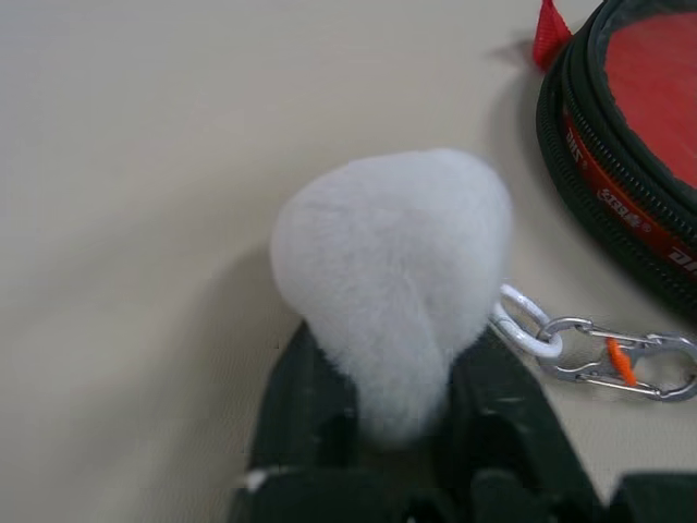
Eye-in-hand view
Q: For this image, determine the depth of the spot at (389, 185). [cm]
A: 6.9 cm
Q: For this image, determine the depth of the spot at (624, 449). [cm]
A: 8.7 cm
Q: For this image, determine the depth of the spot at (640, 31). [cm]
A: 14.5 cm
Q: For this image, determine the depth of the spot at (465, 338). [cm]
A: 6.6 cm
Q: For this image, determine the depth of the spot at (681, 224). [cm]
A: 9.9 cm
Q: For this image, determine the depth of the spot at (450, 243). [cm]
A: 6.5 cm
